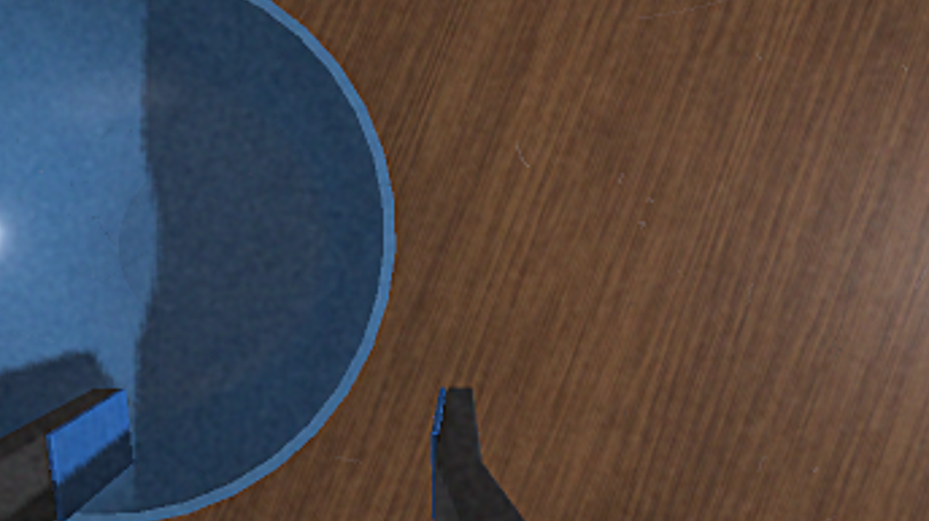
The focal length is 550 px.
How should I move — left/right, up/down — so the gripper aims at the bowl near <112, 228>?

left by 8.7 cm and up by 3.2 cm

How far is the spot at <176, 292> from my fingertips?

10.3 cm

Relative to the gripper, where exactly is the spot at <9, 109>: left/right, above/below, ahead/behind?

left by 10.4 cm, up by 7.1 cm and forward by 6.8 cm

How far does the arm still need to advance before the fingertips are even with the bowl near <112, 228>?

8.3 cm

